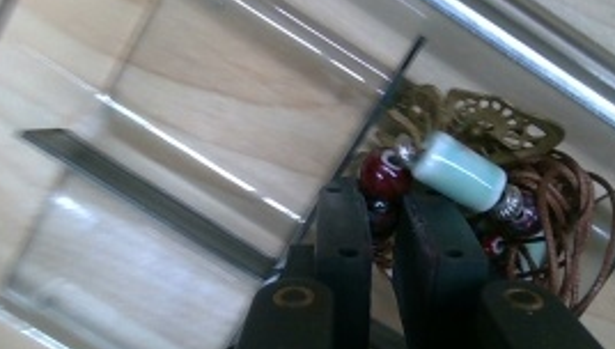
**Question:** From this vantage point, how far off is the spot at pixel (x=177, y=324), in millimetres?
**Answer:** 134 mm

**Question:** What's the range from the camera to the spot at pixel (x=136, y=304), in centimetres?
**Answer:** 13.4 cm

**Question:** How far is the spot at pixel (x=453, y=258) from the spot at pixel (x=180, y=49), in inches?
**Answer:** 3.4 in

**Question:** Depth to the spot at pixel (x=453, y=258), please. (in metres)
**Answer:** 0.075 m

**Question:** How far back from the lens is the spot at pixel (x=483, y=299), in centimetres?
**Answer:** 6.9 cm

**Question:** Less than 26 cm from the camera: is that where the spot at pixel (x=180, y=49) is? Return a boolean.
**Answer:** true

